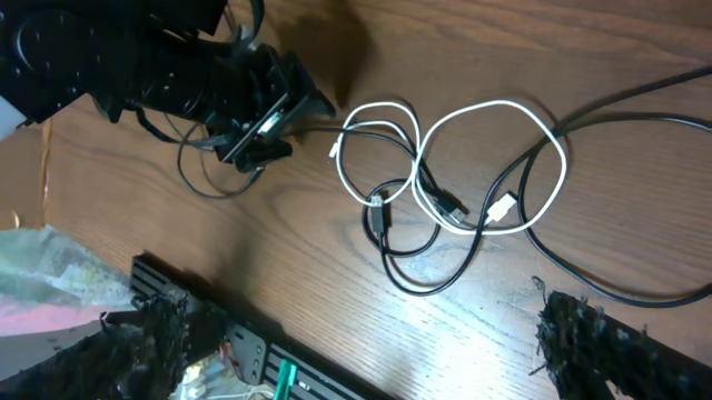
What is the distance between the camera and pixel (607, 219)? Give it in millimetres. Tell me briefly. Pixel (607, 219) appears at a camera distance of 297 millimetres.
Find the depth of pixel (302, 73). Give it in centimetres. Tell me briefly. Looking through the camera, pixel (302, 73) is about 31.8 centimetres away.
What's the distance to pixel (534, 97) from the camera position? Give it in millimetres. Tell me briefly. Pixel (534, 97) sits 318 millimetres from the camera.
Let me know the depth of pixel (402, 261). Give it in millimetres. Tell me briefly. The z-distance from the camera to pixel (402, 261) is 386 millimetres.
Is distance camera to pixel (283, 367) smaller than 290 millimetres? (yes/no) no
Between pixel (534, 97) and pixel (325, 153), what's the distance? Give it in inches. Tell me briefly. In the real scene, pixel (534, 97) and pixel (325, 153) are separated by 8.8 inches, point to point.
